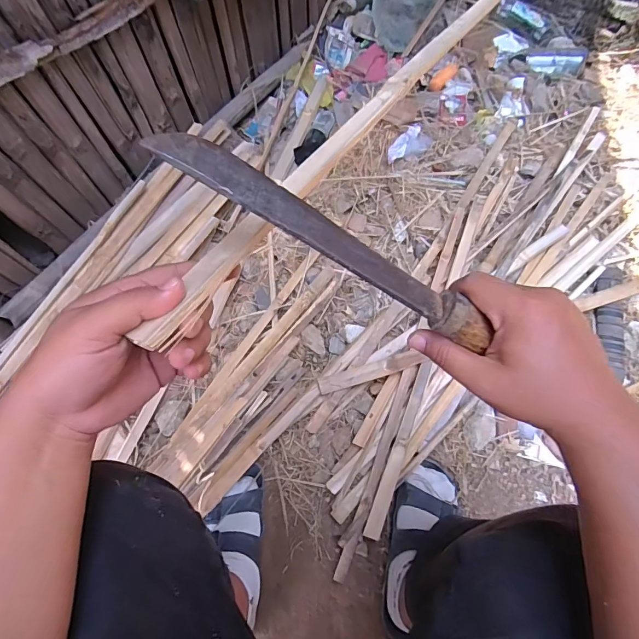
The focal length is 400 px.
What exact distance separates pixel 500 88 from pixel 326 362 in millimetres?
894

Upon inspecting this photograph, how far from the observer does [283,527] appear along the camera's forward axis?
2.267 feet

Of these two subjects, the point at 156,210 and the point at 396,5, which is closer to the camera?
the point at 156,210

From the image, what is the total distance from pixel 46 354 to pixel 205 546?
0.225 metres

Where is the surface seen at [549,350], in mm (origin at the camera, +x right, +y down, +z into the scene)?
(147, 20, 257)

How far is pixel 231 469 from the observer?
2.214 ft

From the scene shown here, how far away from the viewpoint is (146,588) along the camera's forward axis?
30.5 centimetres

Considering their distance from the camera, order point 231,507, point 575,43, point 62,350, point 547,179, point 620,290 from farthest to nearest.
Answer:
point 575,43 > point 547,179 > point 620,290 > point 231,507 > point 62,350

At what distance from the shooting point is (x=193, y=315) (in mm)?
252

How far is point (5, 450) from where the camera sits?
9.34 inches

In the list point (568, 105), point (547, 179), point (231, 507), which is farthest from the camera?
point (568, 105)

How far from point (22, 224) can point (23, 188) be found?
0.243ft

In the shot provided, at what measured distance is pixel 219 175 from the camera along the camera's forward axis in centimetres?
24.0

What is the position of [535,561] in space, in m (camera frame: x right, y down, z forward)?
(0.161, 0.180, 0.300)

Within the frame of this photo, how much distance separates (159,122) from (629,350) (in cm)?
104.5

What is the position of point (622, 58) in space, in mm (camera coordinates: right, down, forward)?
(835, -719, 1111)

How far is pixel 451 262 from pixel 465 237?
0.069m

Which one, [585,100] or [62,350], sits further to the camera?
[585,100]

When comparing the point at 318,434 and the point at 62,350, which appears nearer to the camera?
the point at 62,350

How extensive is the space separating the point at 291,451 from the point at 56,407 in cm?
52.0

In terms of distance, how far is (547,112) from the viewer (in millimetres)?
1021

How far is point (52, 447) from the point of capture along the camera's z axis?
9.75 inches

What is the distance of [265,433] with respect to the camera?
0.708 meters
